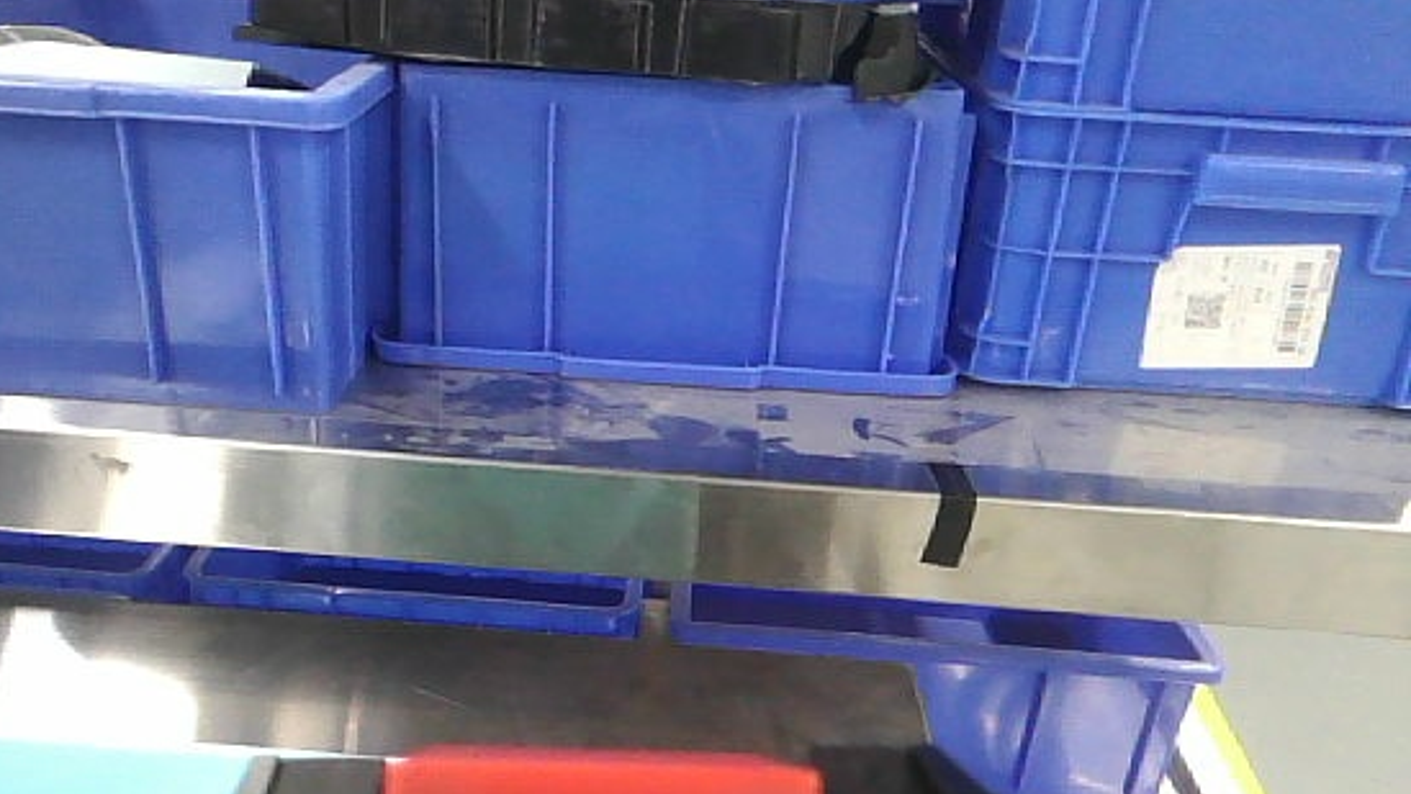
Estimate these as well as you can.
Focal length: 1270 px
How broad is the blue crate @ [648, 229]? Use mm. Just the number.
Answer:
170
